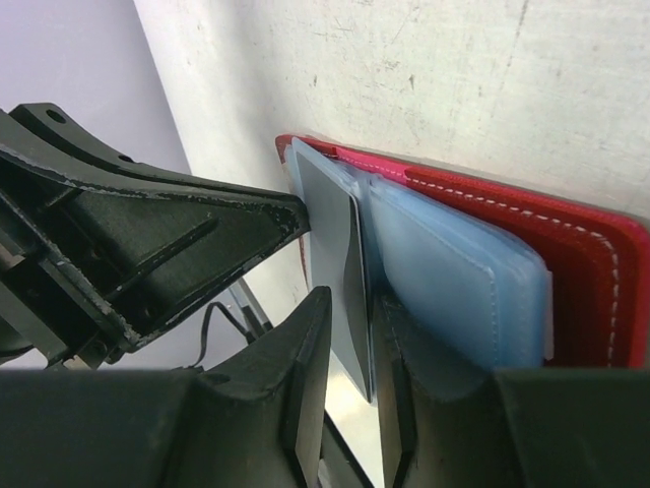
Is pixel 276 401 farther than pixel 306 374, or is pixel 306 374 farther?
pixel 306 374

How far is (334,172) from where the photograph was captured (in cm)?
14.0

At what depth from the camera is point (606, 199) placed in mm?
64

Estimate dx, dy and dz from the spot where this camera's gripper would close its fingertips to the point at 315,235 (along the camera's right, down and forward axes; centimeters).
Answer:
(-1.2, -2.1, 2.9)

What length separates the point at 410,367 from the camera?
0.078m

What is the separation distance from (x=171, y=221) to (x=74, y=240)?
35 mm

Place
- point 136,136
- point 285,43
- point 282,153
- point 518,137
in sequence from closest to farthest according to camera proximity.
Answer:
point 518,137
point 285,43
point 282,153
point 136,136

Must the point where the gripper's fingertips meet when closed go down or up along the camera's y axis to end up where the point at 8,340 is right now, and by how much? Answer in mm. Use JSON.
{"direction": "down", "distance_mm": 21}

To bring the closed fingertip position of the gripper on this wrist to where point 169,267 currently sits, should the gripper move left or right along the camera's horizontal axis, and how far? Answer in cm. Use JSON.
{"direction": "left", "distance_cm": 7.1}

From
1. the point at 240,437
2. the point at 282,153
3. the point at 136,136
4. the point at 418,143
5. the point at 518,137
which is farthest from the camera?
the point at 136,136

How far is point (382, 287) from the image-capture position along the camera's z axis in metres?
0.140

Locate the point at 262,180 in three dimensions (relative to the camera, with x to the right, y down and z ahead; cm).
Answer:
(-3.6, -3.7, 26.1)

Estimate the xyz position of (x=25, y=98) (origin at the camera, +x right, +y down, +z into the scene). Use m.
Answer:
(-0.348, -0.170, 0.537)

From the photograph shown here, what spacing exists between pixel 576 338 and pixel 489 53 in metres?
0.054

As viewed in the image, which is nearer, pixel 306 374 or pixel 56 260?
pixel 306 374

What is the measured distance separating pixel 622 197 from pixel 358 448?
0.267 m

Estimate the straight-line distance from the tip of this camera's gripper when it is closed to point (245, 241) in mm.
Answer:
55

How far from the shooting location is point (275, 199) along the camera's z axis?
17.8 cm

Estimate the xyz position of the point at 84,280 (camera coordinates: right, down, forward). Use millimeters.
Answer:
(-88, 13, 169)

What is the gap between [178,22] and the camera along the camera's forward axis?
0.319 meters

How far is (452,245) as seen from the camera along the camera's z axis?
3.71 inches

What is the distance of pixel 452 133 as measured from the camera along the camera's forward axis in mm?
92

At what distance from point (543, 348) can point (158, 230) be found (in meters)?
0.145

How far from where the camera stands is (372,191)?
0.410ft

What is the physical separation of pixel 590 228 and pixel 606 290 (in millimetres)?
10

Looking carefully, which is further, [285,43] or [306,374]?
[285,43]

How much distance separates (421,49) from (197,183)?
117 mm
